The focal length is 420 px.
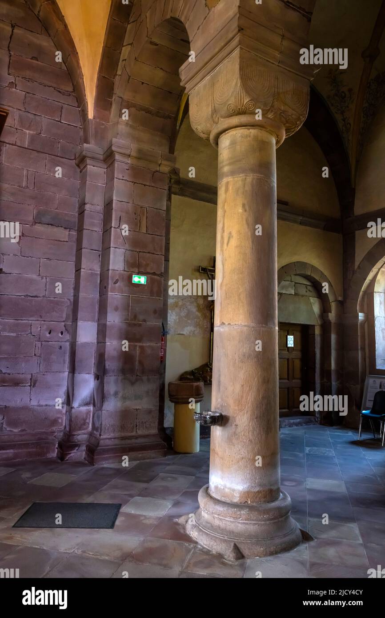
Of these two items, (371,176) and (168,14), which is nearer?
(168,14)

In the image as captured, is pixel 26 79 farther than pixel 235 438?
Yes

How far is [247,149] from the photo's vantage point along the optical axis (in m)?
2.90

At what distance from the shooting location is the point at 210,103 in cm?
303

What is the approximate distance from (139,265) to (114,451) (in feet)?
6.89

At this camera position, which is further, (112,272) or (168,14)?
(112,272)

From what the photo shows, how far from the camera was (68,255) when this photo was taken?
16.7ft

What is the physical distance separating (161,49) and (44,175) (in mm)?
1929

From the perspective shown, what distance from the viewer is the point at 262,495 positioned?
265 centimetres

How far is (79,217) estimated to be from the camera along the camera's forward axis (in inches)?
202

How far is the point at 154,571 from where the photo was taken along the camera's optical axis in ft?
7.45

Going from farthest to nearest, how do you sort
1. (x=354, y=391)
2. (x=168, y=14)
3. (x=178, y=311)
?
(x=354, y=391) → (x=178, y=311) → (x=168, y=14)

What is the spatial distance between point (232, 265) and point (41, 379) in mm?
3059

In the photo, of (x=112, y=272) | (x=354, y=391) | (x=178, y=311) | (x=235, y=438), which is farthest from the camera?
(x=354, y=391)

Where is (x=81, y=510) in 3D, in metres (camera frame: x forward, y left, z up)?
(3.16, 0.83, -1.51)

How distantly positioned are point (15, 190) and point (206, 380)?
350cm

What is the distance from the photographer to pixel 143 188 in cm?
506

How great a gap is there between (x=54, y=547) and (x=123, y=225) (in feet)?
11.0

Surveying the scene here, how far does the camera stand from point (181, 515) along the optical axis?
309 centimetres

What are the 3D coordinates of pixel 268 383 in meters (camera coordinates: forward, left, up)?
(2.76, -0.50, -0.49)

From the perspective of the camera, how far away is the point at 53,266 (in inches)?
196

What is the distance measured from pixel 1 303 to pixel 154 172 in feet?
7.70

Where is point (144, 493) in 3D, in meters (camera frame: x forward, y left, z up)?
(3.56, 0.40, -1.56)
